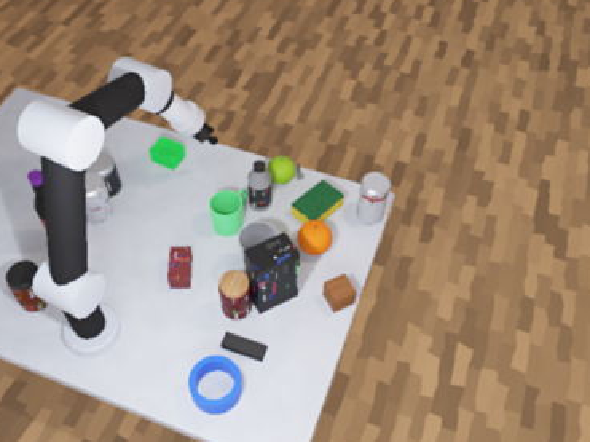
distance from camera to the jar at (235, 294)?
1.20 meters
Please tell me the depth of the can at (372, 198) as seen from the camera.
1.36 meters
Depth of the sponge at (318, 203) from the viewer?
1.43 meters
What's the length of the vector from the sponge at (318, 203) to the can at (372, 198)?
0.14 meters
Say the depth of the point at (115, 335).
1.23 meters
